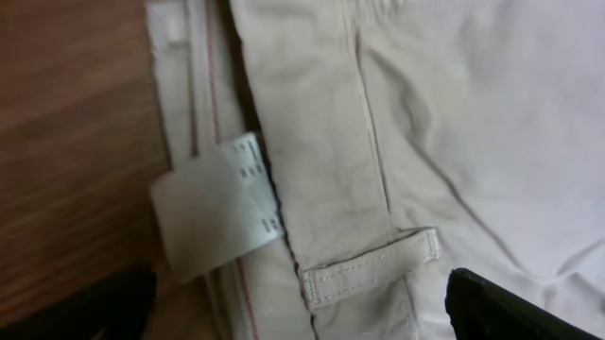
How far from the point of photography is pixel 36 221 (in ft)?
0.408

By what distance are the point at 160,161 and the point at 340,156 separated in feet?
0.278

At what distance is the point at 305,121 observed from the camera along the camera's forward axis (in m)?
0.151

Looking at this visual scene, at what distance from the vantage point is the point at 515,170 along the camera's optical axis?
0.183m

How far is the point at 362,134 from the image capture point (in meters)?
0.159

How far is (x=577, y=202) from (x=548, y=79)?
79 mm

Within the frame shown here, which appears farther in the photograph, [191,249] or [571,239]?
[571,239]

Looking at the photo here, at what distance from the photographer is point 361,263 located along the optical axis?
0.153 m

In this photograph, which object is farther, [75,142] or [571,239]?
[571,239]

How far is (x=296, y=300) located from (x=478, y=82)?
161mm

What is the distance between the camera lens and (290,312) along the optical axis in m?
0.145

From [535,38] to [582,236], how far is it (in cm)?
12.7

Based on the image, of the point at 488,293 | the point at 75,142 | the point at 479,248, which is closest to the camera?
the point at 488,293

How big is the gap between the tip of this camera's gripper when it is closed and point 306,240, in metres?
0.052

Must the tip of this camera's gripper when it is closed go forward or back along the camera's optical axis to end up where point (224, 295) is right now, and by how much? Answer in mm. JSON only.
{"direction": "forward", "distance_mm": 44}

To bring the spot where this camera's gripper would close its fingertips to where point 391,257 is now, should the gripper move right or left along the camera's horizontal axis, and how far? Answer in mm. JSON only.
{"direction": "right", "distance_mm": 46}

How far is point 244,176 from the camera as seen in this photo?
0.471ft

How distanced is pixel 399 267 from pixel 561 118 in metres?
0.144

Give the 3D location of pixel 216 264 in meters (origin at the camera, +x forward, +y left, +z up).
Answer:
(0.138, 0.040, -0.042)

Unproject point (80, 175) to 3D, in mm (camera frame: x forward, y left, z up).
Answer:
(129, 95, -2)

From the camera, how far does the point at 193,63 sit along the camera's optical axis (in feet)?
0.467

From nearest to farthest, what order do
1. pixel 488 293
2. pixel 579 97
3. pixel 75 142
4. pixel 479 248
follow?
pixel 488 293, pixel 75 142, pixel 479 248, pixel 579 97

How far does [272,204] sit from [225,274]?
38 mm

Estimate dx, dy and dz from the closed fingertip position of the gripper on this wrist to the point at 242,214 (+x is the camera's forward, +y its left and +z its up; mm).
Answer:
(47, 27, 13)

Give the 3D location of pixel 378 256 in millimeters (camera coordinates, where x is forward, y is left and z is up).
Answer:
(156, -38, -43)

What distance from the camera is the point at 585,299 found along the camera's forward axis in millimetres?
188

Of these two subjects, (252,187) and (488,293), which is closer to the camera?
(488,293)
